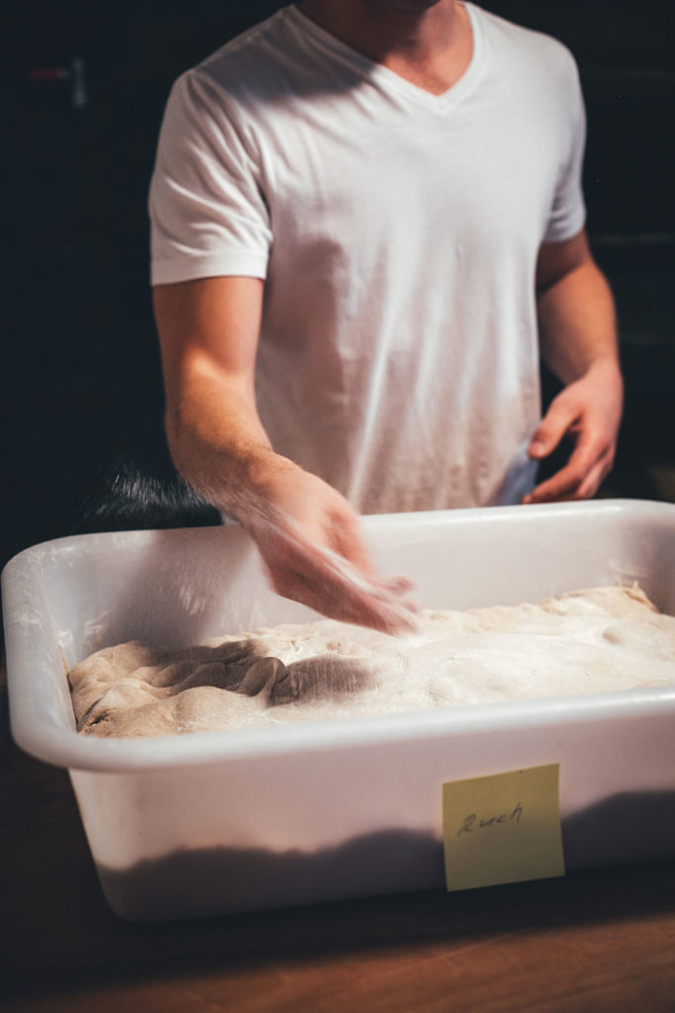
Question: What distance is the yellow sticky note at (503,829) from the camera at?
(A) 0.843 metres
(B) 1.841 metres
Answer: A

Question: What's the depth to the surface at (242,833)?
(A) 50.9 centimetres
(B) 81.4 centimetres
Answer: B

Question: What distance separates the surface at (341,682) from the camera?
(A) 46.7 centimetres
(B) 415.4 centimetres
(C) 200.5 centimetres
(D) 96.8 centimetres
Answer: D

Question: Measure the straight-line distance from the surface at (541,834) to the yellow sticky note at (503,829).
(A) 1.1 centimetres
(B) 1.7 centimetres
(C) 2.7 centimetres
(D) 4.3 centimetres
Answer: C

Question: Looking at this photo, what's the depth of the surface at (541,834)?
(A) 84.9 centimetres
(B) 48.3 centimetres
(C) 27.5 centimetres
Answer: A

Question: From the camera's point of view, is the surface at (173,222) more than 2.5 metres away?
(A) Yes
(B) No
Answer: B

